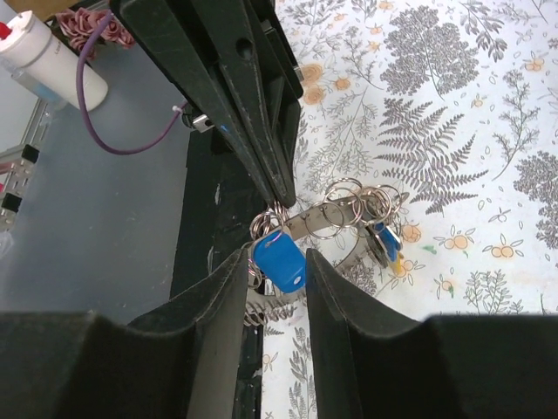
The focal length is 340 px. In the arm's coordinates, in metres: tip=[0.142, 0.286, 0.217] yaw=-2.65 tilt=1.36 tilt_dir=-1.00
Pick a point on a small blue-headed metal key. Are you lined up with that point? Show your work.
Small blue-headed metal key: at (281, 261)
Going straight down, the gripper lands at: (297, 274)
Gap right in the picture ~ -0.006 m
Gap up in the picture ~ 0.006 m
Picture right, in the arm's axes = (cos(yaw), sin(yaw)) = (cos(-2.65), sin(-2.65)) = (-0.882, -0.472)
Picture up, in the arm's axes = (-sin(yaw), cos(yaw)) = (0.472, -0.882)
Move = gap right * picture right + gap up * picture up = -0.006 * (-0.882, -0.472) + 0.006 * (0.472, -0.882) = (0.008, -0.002) m
Target = tip + move = (0.142, 0.286) + (0.008, -0.002) = (0.150, 0.284) m
Distance to move = sqrt(0.008**2 + (-0.002)**2) = 0.008 m
Lined up (within 0.02 m)? 0.008 < 0.02, so yes
